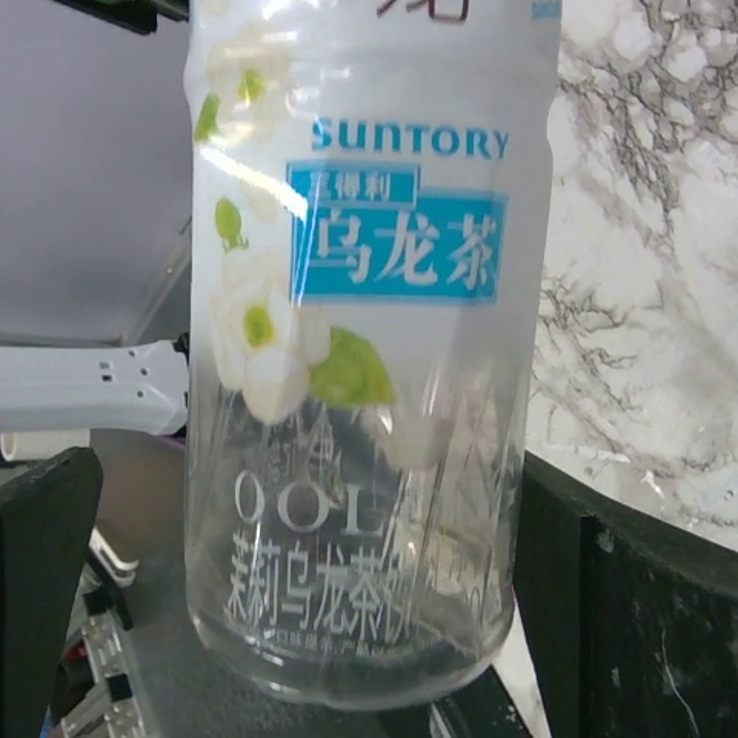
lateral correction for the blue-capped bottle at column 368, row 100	right
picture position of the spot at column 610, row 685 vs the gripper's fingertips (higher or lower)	lower
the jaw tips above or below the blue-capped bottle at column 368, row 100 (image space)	below
